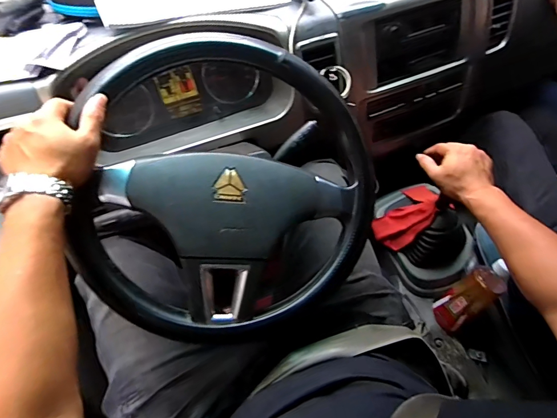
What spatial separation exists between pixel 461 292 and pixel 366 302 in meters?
0.246

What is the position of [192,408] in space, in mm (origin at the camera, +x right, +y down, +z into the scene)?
(-119, 279, 538)

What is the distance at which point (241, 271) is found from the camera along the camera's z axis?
50.5 cm

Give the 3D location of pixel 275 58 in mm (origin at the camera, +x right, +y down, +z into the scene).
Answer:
(-2, -211, 531)

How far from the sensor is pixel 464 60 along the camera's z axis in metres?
0.746

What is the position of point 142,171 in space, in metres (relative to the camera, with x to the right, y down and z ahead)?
(-0.169, -0.048, 0.488)

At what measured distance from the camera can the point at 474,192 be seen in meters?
0.591

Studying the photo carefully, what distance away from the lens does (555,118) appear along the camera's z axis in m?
0.834

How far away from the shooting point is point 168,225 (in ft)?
1.588

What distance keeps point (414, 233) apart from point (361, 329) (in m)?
0.299

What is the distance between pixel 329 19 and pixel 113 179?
422mm

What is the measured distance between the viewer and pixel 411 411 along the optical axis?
1.153 ft

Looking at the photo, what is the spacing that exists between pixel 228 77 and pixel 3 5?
0.349 metres

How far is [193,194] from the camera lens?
1.620 ft

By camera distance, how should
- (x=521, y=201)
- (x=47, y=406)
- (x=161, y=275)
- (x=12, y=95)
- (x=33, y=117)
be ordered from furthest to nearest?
(x=521, y=201), (x=161, y=275), (x=12, y=95), (x=33, y=117), (x=47, y=406)

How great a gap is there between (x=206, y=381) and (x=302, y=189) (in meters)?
0.303

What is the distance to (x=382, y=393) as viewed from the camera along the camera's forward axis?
417 mm

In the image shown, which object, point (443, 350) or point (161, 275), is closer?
point (161, 275)

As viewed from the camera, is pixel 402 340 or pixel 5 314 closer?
pixel 5 314

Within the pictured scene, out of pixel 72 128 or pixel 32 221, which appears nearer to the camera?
pixel 32 221

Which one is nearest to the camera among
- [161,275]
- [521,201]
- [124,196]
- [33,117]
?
[33,117]

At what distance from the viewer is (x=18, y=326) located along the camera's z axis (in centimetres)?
34.6

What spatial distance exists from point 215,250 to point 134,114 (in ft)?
1.124
